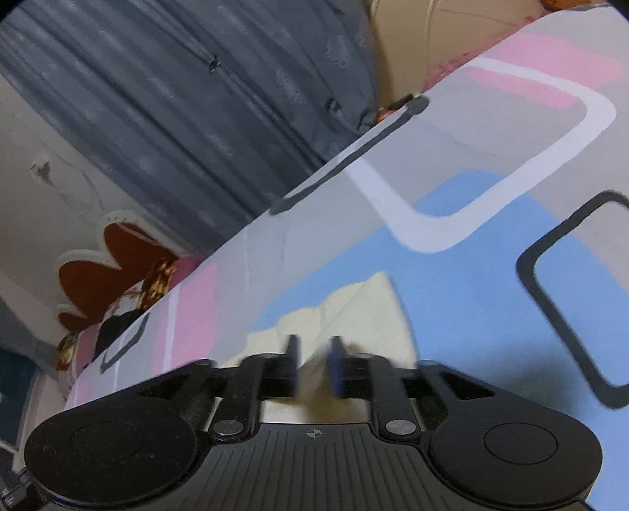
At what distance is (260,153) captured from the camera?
1.121 meters

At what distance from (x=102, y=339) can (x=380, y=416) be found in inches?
56.78

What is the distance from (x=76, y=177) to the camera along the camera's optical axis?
1062 mm

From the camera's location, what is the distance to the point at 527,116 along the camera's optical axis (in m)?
0.182

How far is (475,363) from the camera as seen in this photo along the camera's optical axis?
0.444 ft

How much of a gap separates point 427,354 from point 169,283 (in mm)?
1365

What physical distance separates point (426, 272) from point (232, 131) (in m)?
1.097

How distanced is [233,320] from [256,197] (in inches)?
39.89

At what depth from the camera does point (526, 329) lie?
0.124 metres

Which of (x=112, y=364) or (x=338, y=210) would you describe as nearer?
(x=338, y=210)

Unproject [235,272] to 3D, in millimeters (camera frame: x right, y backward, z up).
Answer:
(-97, -356, -1)

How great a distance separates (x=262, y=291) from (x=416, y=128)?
0.242 metres

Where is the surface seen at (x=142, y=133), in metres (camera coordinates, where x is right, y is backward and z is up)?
(-0.686, -0.934, 0.550)

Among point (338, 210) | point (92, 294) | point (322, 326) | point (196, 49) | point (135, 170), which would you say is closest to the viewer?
point (322, 326)

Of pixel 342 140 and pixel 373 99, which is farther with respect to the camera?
pixel 342 140

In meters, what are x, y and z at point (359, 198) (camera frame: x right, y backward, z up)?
(0.045, -0.278, 0.071)

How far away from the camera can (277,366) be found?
0.099m

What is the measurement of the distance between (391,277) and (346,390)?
4.80 inches

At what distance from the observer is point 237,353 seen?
10.50 inches

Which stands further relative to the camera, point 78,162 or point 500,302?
point 78,162

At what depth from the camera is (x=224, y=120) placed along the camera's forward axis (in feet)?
3.313

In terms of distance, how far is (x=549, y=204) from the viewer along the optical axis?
0.469 ft

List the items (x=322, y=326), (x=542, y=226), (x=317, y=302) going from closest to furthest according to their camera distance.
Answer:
(x=542, y=226) < (x=322, y=326) < (x=317, y=302)
